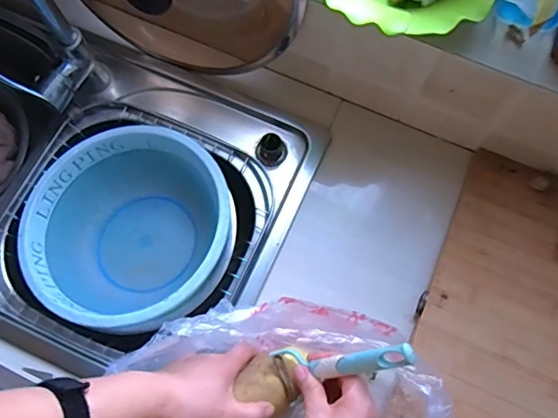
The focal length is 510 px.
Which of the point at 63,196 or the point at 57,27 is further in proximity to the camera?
the point at 63,196

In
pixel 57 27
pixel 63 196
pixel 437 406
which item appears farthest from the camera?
pixel 63 196

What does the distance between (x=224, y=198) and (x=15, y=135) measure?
0.41 metres

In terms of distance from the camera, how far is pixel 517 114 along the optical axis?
57.1 cm

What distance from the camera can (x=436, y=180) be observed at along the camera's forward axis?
682 mm

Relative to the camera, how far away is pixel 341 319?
520mm

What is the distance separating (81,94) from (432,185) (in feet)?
1.58

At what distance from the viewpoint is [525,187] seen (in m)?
0.64

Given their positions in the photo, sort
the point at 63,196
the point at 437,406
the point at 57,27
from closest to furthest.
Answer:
the point at 437,406 → the point at 57,27 → the point at 63,196

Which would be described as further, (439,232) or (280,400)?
(439,232)

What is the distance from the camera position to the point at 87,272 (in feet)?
2.09

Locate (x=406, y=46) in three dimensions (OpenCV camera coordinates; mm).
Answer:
(138, -176, 549)

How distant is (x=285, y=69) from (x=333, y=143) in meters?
0.12

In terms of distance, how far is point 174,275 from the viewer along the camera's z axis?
651mm

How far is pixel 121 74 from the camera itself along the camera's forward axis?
700 mm

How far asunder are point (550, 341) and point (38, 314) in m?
0.59

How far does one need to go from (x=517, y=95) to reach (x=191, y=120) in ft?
1.71

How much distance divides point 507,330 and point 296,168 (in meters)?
0.32

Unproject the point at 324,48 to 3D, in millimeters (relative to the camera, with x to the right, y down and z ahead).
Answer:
(55, -195, 613)

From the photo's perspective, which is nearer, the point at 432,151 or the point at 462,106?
the point at 462,106

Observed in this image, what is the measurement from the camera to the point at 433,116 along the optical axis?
2.110 feet

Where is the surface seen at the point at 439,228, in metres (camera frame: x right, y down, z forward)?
(0.208, 0.026, 0.655)

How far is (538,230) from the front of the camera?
2.022ft
